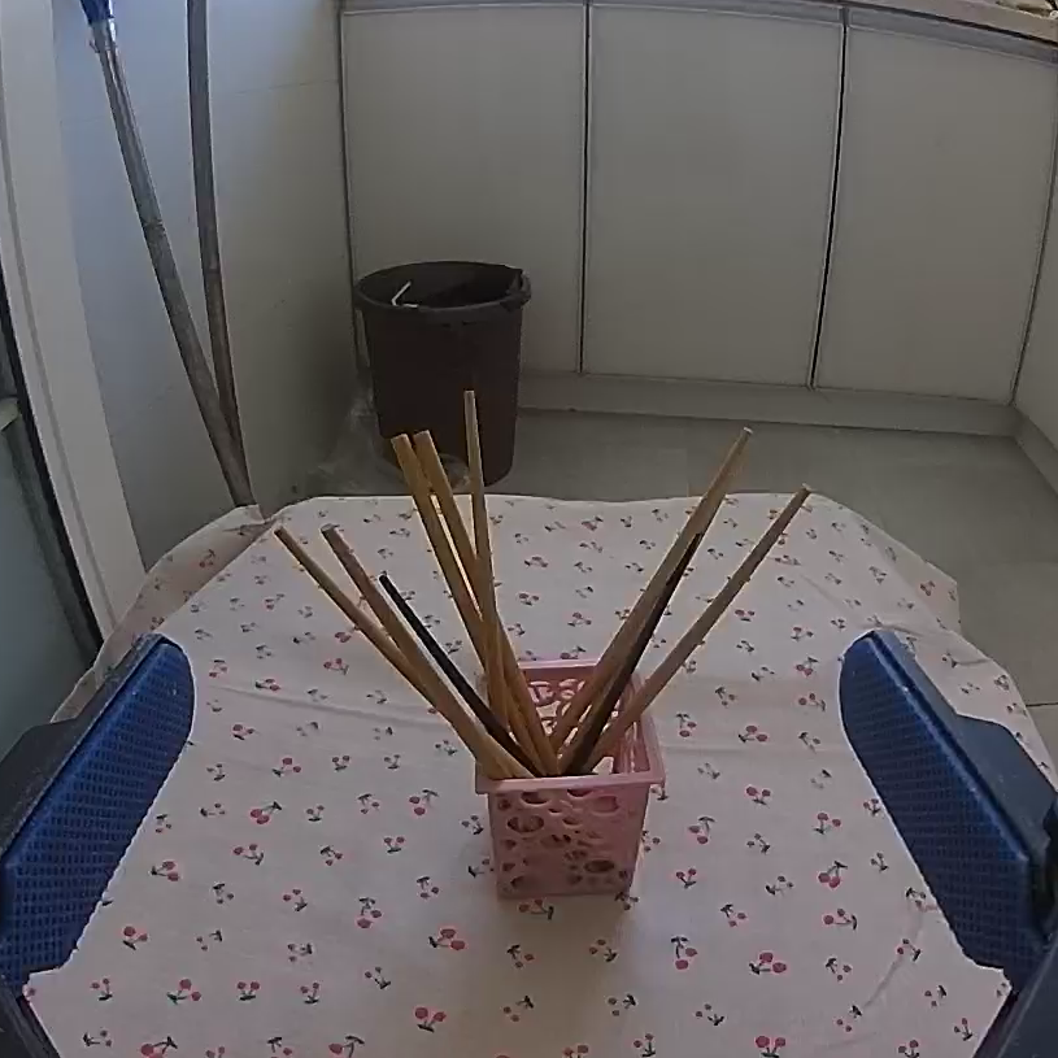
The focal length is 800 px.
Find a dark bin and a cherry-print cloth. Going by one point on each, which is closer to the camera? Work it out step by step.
Dark bin: at (444, 360), depth ≈ 108.6 cm
Cherry-print cloth: at (392, 976), depth ≈ 30.0 cm
Depths: 30.0 < 108.6
Answer: cherry-print cloth
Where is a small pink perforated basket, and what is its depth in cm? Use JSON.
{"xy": [570, 814], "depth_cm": 31.3}
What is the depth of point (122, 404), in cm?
70.4
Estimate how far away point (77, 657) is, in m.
0.503
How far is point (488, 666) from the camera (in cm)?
34.9
